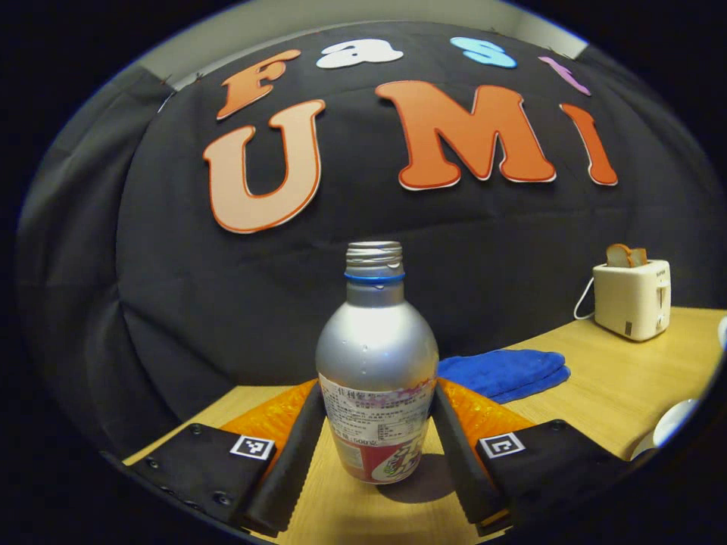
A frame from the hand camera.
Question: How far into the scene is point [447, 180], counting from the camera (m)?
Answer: Estimated at 0.407m.

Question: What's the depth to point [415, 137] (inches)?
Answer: It's about 16.0in away.

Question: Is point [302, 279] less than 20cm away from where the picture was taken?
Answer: No

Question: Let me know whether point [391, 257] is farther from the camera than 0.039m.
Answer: Yes

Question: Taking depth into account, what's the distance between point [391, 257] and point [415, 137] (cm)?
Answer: Just about 44.1cm.

